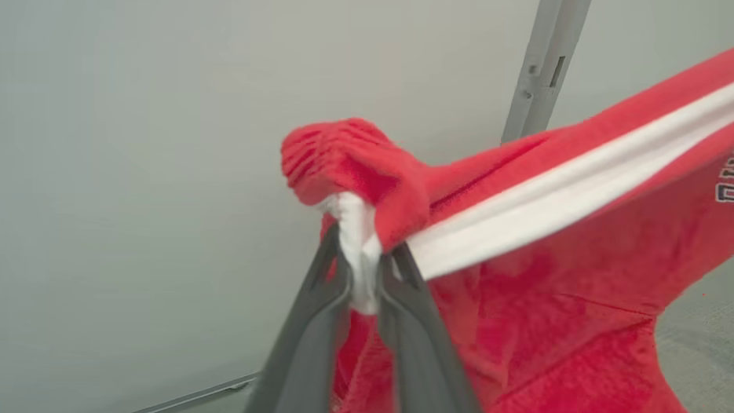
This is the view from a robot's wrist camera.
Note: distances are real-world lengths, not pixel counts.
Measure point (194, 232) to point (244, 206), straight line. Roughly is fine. approx. 6 centimeters
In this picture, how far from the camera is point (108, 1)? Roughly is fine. approx. 23 centimeters
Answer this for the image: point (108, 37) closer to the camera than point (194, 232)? yes
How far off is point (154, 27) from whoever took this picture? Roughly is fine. approx. 24 centimeters
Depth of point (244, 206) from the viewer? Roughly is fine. approx. 36 centimeters
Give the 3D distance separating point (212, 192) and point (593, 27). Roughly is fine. approx. 39 centimeters
